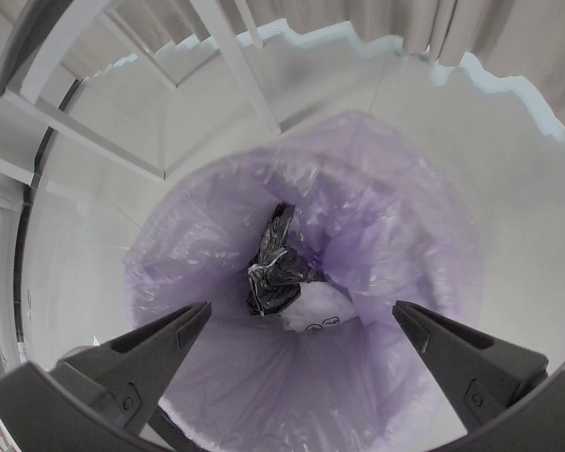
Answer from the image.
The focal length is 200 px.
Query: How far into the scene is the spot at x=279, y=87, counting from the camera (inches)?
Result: 16.6in.
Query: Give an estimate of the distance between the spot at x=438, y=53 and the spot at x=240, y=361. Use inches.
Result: 25.9in.
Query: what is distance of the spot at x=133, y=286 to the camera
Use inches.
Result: 5.4in.
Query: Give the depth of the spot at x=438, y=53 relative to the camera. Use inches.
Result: 10.3in.
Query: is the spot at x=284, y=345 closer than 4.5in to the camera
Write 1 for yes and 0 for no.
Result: 0
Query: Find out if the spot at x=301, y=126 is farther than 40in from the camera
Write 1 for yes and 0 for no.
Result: 0
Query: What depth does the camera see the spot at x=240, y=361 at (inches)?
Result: 7.3in.
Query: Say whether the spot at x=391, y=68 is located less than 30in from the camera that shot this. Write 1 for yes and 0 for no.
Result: 1
